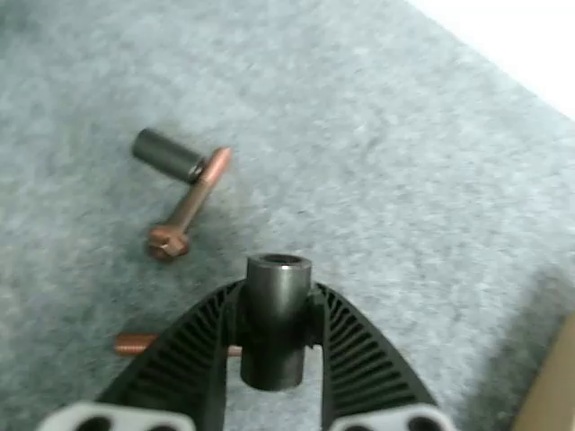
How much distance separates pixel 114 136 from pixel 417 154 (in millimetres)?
191

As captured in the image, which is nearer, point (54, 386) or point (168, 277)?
point (54, 386)

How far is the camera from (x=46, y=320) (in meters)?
0.16

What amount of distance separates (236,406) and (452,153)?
22.2 cm

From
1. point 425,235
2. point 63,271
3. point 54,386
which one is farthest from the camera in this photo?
point 425,235

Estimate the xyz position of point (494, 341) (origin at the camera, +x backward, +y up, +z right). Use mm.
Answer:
(-222, -68, 107)

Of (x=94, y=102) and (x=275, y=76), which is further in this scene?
(x=275, y=76)

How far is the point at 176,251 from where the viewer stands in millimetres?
185

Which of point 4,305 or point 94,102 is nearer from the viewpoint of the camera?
point 4,305

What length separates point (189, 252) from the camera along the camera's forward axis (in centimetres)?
19.6

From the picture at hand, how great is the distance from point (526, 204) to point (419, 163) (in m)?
0.08

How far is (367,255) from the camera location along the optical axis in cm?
22.6

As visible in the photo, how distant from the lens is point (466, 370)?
0.683ft

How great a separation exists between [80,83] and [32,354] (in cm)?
14.8

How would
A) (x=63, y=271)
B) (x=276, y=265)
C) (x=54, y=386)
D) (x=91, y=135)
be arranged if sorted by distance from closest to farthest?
(x=276, y=265) < (x=54, y=386) < (x=63, y=271) < (x=91, y=135)

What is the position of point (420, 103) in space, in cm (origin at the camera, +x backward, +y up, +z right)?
(-31.1, 8.6, 9.4)

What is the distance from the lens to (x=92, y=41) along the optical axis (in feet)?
0.81

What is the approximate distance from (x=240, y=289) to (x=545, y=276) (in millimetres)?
223

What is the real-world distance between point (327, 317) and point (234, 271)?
97 millimetres

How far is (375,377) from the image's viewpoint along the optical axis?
0.09 metres

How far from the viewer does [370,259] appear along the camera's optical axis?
0.23 m

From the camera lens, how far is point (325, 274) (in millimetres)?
212

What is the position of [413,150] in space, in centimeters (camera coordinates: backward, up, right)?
(-28.3, 4.6, 8.1)
